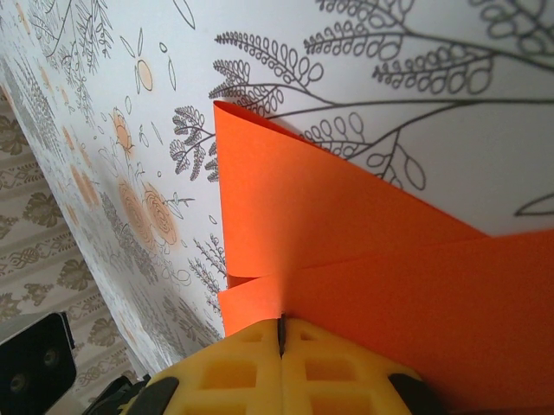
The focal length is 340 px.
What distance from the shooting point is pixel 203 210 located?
109mm

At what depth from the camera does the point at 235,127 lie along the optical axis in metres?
0.073

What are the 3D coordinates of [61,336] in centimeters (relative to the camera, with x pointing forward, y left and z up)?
(17.6, 11.5, -6.8)

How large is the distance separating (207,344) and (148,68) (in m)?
0.135

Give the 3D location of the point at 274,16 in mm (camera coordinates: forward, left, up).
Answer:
(55, 1, 31)

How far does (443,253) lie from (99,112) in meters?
0.161

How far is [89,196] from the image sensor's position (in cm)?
27.8

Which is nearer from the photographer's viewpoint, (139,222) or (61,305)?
(139,222)

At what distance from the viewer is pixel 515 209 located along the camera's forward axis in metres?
0.039

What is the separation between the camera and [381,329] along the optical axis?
6.5 centimetres

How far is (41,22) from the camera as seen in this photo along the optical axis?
0.561 ft

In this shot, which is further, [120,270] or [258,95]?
[120,270]

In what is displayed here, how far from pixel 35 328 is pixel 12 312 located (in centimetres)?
59.0

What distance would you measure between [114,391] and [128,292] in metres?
0.133

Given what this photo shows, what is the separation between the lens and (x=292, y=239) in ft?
0.246

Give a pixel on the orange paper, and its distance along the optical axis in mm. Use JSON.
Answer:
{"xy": [346, 234], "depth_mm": 62}

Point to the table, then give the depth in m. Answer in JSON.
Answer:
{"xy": [485, 104], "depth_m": 0.037}

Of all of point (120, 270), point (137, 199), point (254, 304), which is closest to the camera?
point (254, 304)

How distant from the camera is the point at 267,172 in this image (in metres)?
0.072
